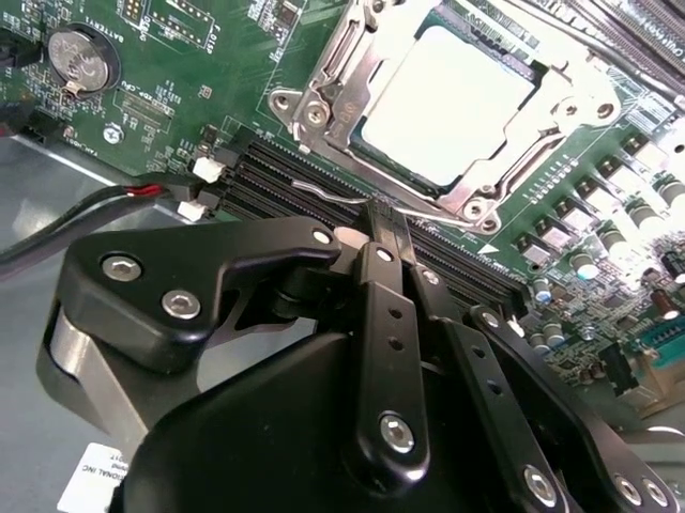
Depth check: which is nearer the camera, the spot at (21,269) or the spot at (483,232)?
The spot at (21,269).

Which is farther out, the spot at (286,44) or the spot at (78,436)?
The spot at (286,44).

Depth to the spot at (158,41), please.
Approx. 5.6 in.

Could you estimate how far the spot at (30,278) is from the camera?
Approx. 5.1 in.

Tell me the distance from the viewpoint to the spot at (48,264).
Approx. 5.4 in.

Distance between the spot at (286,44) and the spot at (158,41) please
Approx. 1.7 in.

